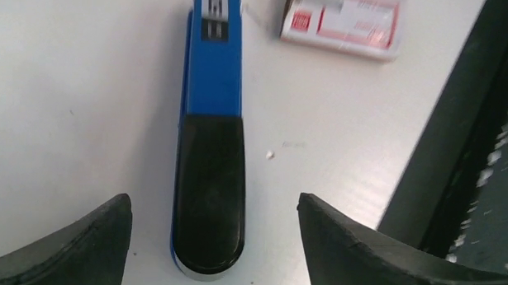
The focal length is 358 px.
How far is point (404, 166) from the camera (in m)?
0.201
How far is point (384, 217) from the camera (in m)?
0.197
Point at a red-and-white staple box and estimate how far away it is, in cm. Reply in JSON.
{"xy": [345, 19], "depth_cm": 20.2}
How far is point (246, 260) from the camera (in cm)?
18.6
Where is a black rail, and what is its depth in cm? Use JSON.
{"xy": [495, 125], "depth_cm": 21.0}
